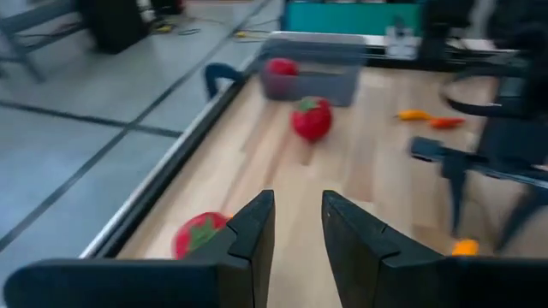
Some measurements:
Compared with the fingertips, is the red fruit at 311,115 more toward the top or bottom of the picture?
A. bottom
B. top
B
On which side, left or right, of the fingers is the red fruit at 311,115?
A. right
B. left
A
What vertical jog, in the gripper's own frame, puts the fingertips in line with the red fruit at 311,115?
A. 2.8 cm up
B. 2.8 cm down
B
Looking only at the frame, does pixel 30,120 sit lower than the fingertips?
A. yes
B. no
B
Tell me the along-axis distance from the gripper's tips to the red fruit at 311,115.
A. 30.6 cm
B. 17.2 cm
A
